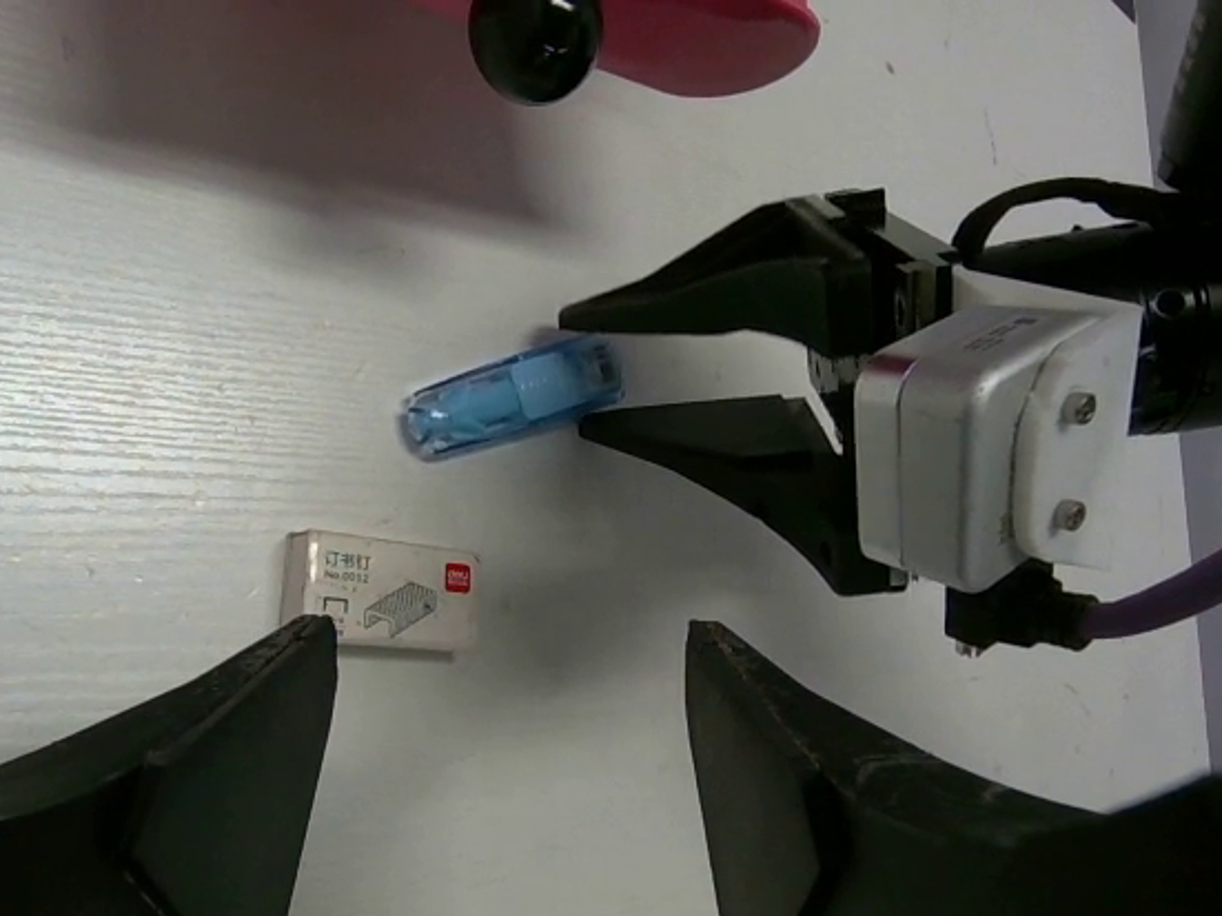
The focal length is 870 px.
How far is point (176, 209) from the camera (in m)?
0.230
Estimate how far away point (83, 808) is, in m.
0.071
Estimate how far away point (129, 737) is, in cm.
9.2
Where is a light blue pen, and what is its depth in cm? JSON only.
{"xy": [504, 400], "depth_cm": 27.4}
